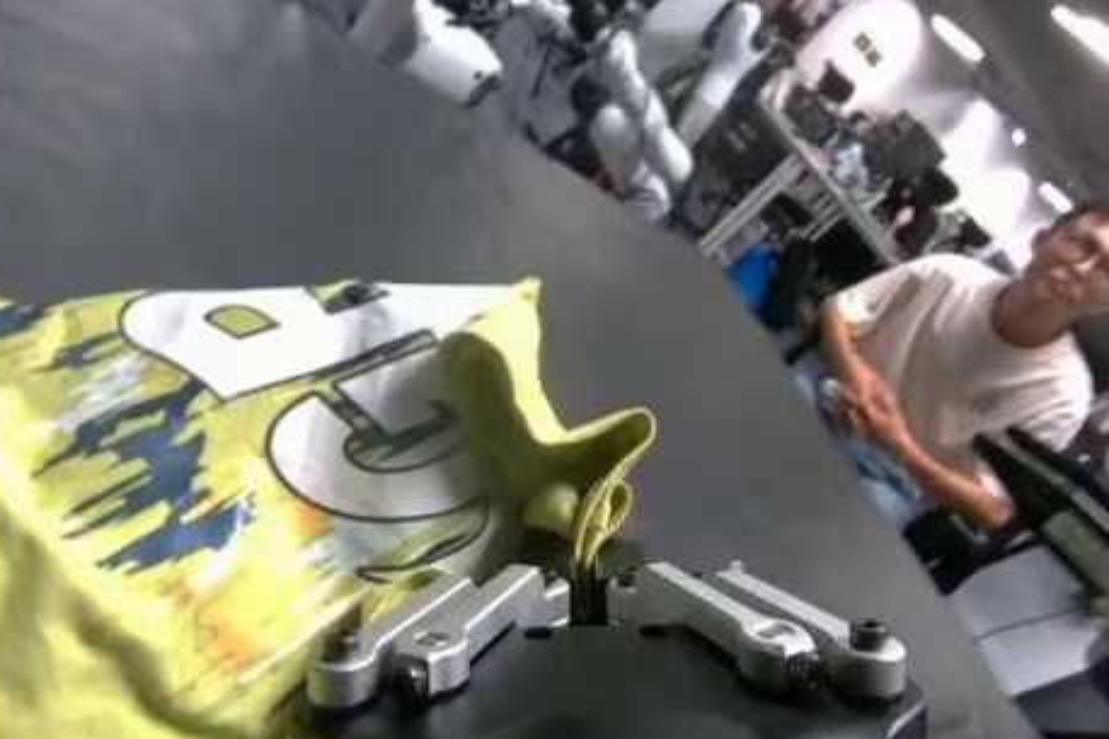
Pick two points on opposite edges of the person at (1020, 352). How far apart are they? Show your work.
Actual span ≈ 44.2 cm
Endpoints: (903, 265), (1091, 405)
Apparent span = √((1091 - 903)² + (405 - 265)²) = 234 px
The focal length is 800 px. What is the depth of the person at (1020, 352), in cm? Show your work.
Distance from the camera = focal length × actual span / apparent span = 800 × 44.2 / 234 = 151.1 cm
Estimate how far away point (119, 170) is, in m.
0.29
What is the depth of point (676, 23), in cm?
191.3
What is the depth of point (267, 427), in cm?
24.4
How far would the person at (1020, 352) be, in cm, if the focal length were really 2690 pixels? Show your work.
Distance from the camera = focal length × actual span / apparent span = 2690 × 44.2 / 234 = 508.1 cm
